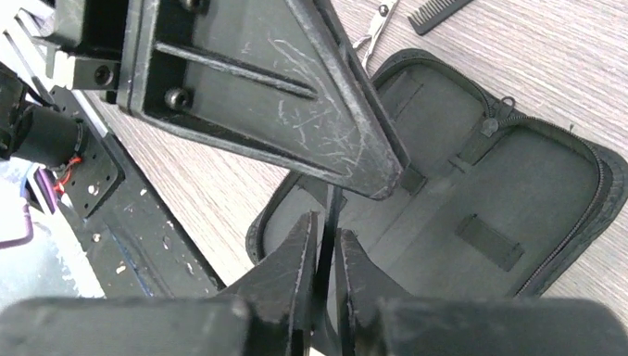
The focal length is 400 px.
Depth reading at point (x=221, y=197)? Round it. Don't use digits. Thirty-eight centimetres
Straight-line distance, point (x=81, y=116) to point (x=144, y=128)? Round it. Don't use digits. Ten centimetres
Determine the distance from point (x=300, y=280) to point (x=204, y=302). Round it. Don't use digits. Six centimetres
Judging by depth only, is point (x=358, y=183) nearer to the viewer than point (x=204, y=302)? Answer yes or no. No
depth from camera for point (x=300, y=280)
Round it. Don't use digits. Nine centimetres
